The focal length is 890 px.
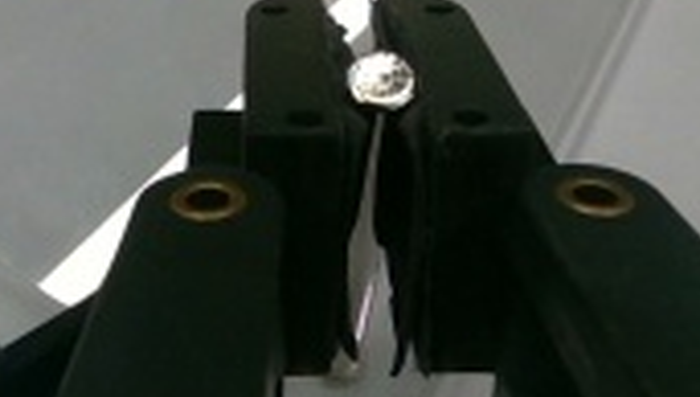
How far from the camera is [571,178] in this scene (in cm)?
8.2

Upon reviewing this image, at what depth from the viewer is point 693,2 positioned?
0.169 metres

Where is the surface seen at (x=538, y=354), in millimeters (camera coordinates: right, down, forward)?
(17, 14, 83)

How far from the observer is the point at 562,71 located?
159 millimetres

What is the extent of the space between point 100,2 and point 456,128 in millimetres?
101

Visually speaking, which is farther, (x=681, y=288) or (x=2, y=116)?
(x=2, y=116)

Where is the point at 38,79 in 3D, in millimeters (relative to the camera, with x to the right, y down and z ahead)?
(-55, -21, 152)

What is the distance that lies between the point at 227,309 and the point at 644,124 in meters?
0.110

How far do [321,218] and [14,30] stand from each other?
0.097 m

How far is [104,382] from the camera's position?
0.194 feet

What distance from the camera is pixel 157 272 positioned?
6.8 cm

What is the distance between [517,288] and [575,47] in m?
0.088

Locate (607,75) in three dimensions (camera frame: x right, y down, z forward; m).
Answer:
(0.045, -0.022, 0.159)

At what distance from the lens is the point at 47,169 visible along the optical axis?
0.144m

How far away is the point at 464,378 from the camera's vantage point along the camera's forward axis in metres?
0.133

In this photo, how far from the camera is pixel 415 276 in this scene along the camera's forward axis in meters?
0.089

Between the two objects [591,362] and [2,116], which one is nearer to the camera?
[591,362]

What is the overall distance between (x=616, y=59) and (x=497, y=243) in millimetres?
88

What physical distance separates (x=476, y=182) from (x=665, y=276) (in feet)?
0.064

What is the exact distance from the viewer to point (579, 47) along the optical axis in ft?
0.532
